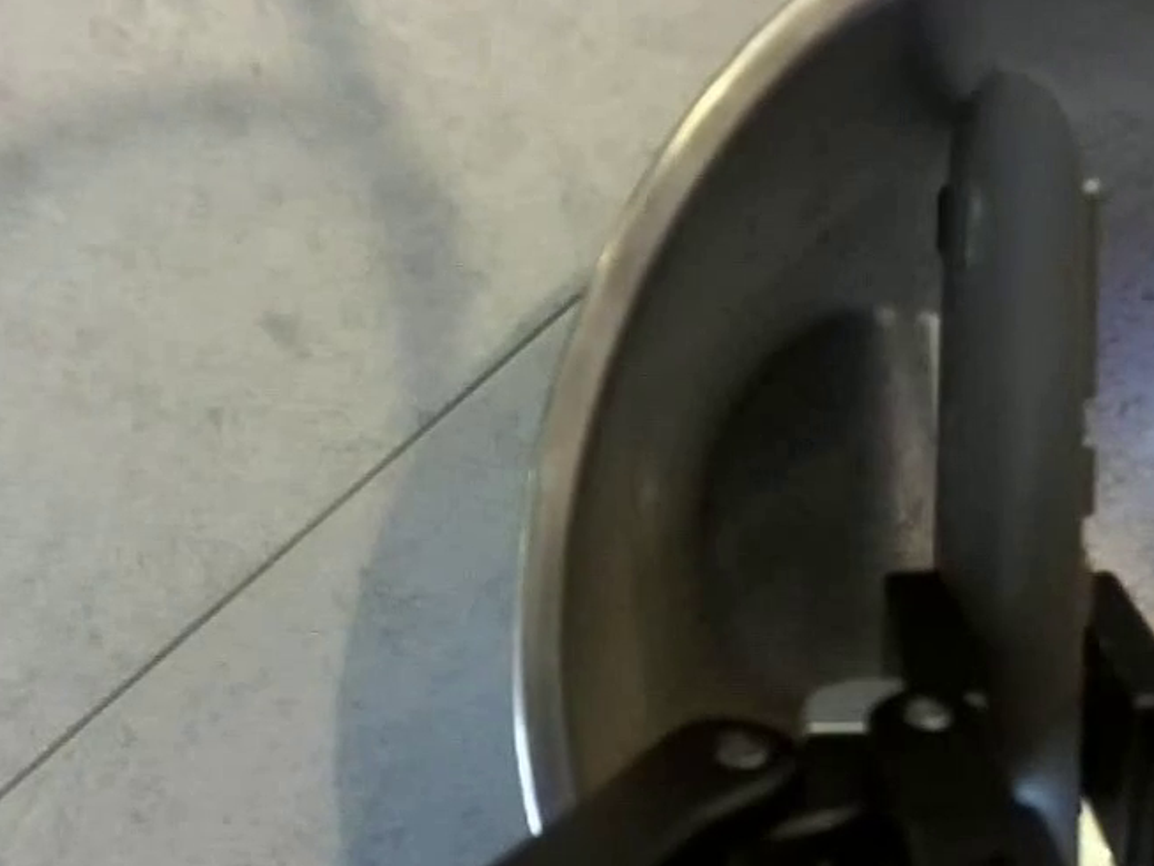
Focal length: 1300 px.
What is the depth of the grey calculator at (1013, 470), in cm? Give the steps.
True size ≈ 1.9 cm
Edges: (937, 469), (1092, 472)
Size in the image = √((1092 - 937)² + (472 - 469)²) = 155 px
Depth = focal length × true size / size in the image = 1300 × 1.9 / 155 = 15.9 cm
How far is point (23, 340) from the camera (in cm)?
18.5
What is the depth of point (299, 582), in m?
0.209
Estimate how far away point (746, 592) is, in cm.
22.9
